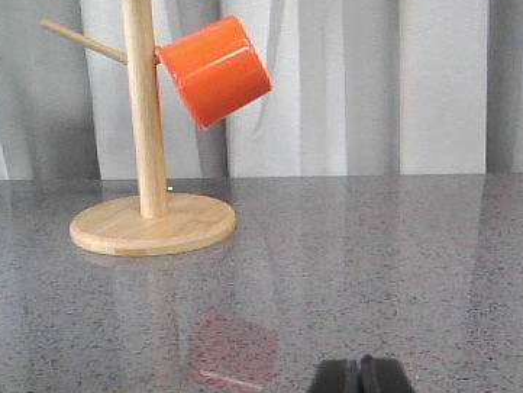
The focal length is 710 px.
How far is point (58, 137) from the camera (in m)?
0.764
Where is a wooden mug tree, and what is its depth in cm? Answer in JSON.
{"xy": [160, 221], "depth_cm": 59.7}
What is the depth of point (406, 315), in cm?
45.9
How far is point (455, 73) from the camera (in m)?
0.748
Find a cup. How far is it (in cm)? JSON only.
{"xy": [213, 64], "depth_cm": 54.9}
